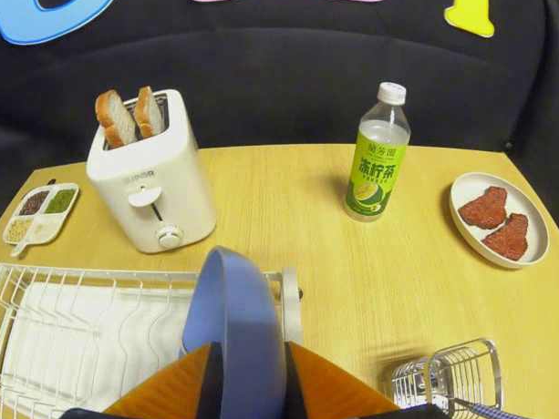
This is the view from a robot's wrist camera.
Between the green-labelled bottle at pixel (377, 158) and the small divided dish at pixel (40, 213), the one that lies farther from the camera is the small divided dish.
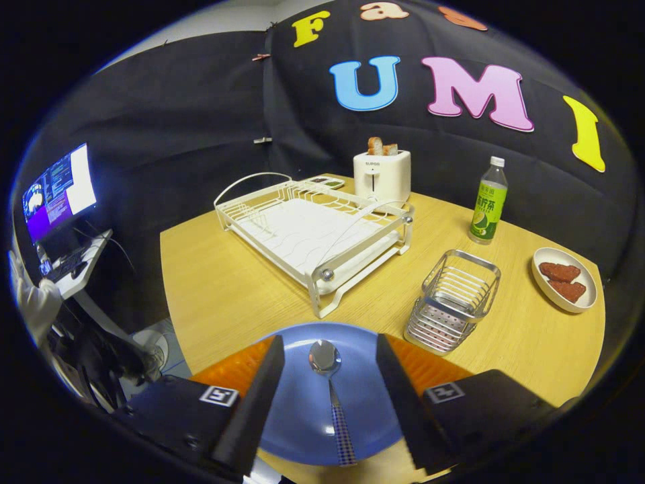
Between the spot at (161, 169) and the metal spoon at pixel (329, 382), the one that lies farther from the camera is the spot at (161, 169).
